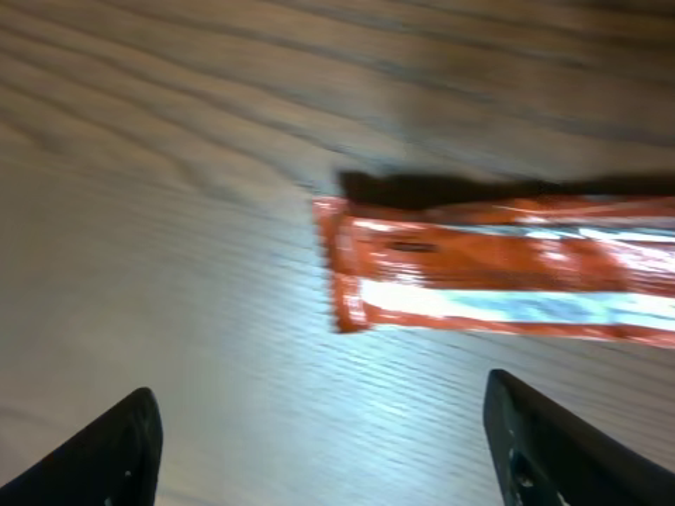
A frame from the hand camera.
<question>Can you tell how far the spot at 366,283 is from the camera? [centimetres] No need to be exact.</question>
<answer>It's 16 centimetres away.</answer>
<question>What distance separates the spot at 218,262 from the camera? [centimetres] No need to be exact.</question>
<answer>About 20 centimetres from the camera.</answer>
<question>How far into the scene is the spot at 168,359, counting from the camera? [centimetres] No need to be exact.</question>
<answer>Looks like 23 centimetres.</answer>
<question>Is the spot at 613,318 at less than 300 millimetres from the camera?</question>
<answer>Yes.</answer>
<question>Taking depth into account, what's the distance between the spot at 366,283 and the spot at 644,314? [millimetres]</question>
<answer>Estimated: 84 millimetres.</answer>
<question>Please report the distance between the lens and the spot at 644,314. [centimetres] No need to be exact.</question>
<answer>Looks like 14 centimetres.</answer>
